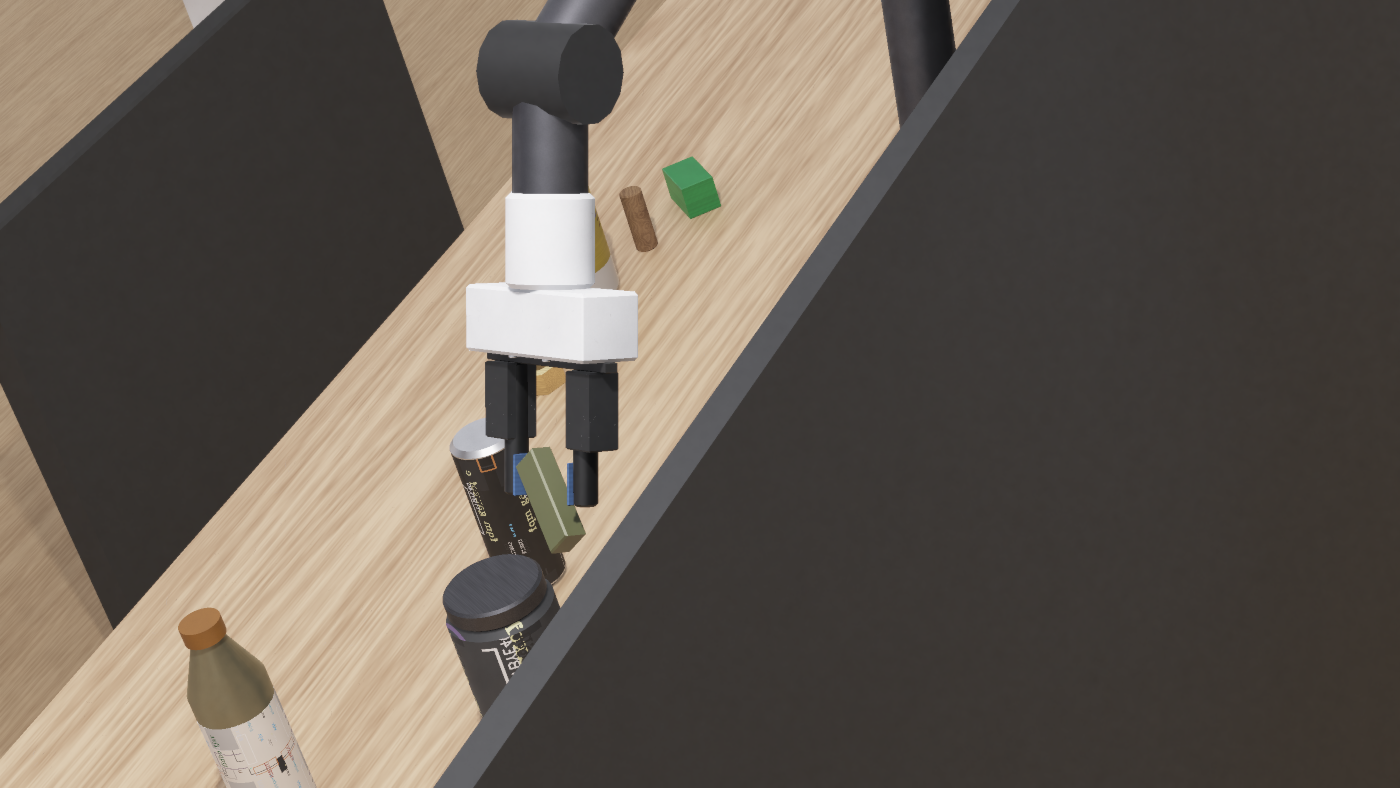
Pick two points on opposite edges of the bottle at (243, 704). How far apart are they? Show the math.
True span ≈ 5.6 cm
Endpoints: (198, 724), (274, 691)
Span in the image = √((274 − 198)² + (724 − 691)²) = 83 px
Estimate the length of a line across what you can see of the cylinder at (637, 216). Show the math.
True span ≈ 6.2 cm
Endpoints: (628, 187), (648, 250)
Span in the image = √((648 − 628)² + (250 − 187)²) = 66 px
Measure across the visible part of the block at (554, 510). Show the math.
True span ≈ 6.4 cm
Endpoints: (530, 450), (571, 549)
Span in the image = √((571 − 530)² + (549 − 450)²) = 107 px
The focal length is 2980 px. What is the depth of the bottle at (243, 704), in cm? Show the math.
Depth = focal length × true span ÷ span in the image = 2980 × 5.6 ÷ 83 = 201.1 cm
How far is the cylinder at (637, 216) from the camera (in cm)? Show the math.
Depth = focal length × true span ÷ span in the image = 2980 × 6.2 ÷ 66 = 279.9 cm
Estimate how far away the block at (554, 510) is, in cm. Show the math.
Depth = focal length × true span ÷ span in the image = 2980 × 6.4 ÷ 107 = 178.2 cm
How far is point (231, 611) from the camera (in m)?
2.35
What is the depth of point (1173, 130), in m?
2.10
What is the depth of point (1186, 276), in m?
2.13
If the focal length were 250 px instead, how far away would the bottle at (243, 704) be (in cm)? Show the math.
Depth = focal length × true span ÷ span in the image = 250 × 5.6 ÷ 83 = 16.9 cm
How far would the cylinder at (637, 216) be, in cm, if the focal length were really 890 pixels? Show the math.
Depth = focal length × true span ÷ span in the image = 890 × 6.2 ÷ 66 = 83.6 cm
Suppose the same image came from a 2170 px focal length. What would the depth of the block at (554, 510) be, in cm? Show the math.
Depth = focal length × true span ÷ span in the image = 2170 × 6.4 ÷ 107 = 129.8 cm
